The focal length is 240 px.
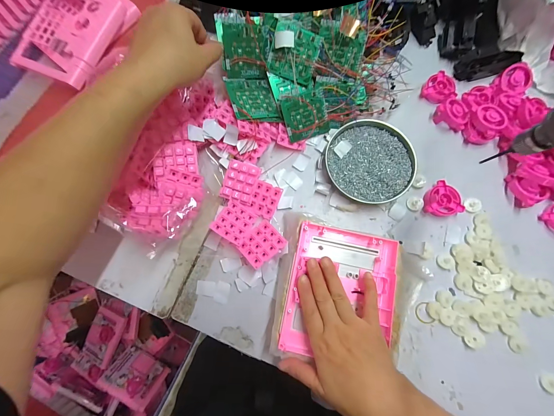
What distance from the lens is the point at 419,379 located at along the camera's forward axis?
1.057 feet

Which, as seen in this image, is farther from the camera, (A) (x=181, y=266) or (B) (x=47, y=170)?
(A) (x=181, y=266)

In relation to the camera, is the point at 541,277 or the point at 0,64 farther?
the point at 0,64

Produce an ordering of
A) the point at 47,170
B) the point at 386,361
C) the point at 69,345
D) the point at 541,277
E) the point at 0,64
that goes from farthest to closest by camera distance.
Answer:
1. the point at 69,345
2. the point at 0,64
3. the point at 541,277
4. the point at 386,361
5. the point at 47,170

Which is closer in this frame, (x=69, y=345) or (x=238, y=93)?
(x=238, y=93)

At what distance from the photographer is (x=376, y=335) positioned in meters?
0.27

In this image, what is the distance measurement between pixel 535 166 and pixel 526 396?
0.32 metres

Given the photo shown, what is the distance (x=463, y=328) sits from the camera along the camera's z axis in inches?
13.02

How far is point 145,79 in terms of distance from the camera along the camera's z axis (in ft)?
0.70

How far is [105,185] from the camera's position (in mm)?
235

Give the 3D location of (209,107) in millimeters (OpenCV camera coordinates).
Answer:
(-104, -154, 367)

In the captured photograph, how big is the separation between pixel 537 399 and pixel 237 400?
0.40 metres

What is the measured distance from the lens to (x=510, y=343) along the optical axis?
32.9 centimetres

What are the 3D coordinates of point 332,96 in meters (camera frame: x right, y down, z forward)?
(0.089, -0.179, 0.383)

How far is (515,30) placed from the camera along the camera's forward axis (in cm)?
39.7

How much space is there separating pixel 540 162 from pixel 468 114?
124 mm

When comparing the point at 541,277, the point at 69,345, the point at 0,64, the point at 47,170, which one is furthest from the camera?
the point at 69,345

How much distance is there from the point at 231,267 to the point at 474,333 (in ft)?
1.16

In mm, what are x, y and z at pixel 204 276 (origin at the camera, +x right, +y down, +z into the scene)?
(-107, 101, 355)

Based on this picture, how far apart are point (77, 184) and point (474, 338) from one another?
50.2cm

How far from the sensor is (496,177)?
38.8 centimetres

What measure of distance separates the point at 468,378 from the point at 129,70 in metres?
0.54

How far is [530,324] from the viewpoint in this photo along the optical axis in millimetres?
334
